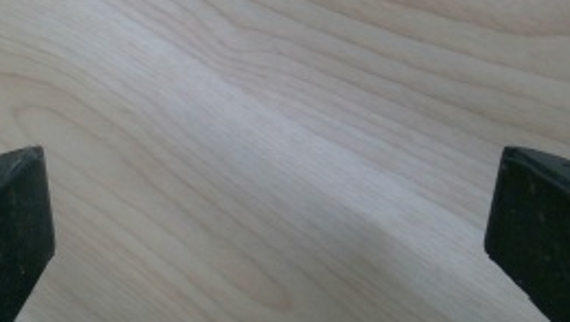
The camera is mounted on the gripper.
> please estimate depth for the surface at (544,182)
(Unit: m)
0.085 m
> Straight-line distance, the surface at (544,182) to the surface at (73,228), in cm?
12.0 cm
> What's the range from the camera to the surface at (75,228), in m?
0.138 m
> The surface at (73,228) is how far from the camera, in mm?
138 mm
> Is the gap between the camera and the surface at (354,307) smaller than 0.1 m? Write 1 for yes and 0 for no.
0
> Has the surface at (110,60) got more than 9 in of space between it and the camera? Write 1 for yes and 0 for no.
0
